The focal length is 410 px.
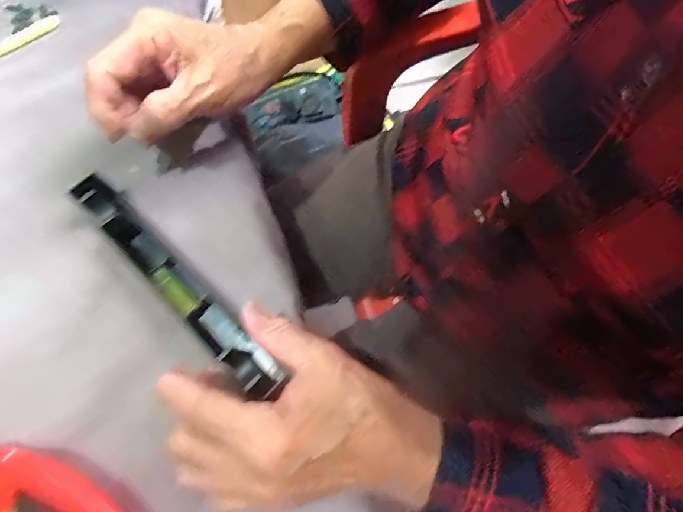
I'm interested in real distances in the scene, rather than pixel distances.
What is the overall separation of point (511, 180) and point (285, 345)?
6.18 inches

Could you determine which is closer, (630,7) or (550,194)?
(630,7)

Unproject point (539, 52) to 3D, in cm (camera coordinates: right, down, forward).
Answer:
(9.4, -9.6, 18.8)

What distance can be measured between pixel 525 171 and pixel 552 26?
68 mm

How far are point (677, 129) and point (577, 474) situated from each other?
17.0cm

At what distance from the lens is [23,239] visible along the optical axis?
309 mm

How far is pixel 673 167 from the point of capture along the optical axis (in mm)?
149

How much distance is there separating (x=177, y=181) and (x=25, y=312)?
13.7 cm

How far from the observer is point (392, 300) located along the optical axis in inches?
19.74

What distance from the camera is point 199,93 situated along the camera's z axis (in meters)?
0.26

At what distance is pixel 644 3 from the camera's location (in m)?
0.15

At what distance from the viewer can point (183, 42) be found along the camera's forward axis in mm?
260

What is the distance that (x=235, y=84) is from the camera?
0.891ft

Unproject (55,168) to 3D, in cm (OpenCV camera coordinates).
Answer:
(-22.2, -6.9, 32.6)

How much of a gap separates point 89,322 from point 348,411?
0.654ft

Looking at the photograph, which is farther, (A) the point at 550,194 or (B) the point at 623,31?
(A) the point at 550,194

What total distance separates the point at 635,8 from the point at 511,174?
0.09 meters

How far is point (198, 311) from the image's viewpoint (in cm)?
27.9

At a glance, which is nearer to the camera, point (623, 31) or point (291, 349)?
point (623, 31)

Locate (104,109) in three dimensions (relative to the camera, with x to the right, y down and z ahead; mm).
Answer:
(-146, -91, 258)

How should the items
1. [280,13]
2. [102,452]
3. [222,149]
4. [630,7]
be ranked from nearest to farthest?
[630,7] < [102,452] < [280,13] < [222,149]

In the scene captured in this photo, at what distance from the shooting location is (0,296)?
0.29 meters

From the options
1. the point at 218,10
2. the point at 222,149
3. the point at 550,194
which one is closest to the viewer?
the point at 550,194
